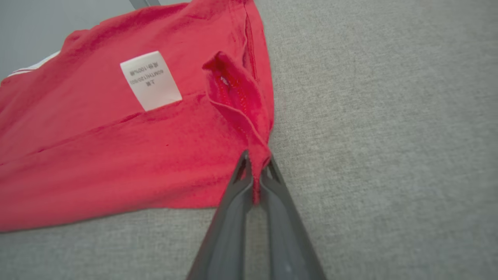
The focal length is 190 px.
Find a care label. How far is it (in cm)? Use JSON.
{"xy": [151, 80], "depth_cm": 12.1}
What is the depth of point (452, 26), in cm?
13.4
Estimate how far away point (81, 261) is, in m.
0.10
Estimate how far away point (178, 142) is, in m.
0.12
